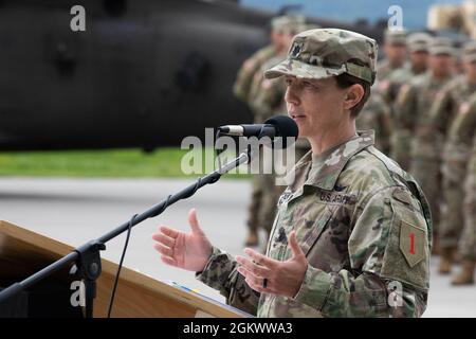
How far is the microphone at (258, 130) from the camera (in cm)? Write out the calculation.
Edges: (217, 128), (298, 128)
Physical size across the view ≈ 20.3 cm
Size in the image = 298 − 217 = 81 px
Focal length ≈ 1240 px
Depth = focal length × physical size / size in the image = 1240 × 20.3 / 81 = 310.8 cm
